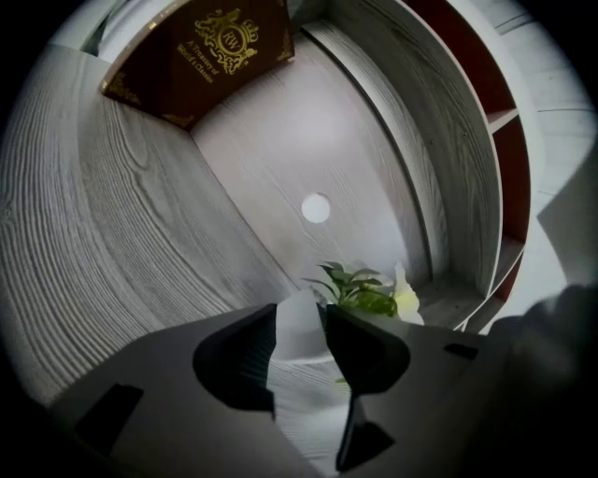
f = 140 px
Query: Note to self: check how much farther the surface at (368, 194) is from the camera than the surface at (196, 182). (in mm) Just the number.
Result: 60
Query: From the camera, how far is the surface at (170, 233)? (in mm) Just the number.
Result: 93
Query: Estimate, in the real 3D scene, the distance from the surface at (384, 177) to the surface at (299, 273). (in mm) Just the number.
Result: 224
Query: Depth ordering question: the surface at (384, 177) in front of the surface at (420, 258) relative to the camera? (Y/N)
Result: Y
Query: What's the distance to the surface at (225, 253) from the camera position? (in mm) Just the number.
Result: 146
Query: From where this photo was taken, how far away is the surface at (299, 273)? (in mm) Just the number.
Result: 262
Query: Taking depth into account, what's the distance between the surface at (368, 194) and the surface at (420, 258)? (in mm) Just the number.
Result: 191
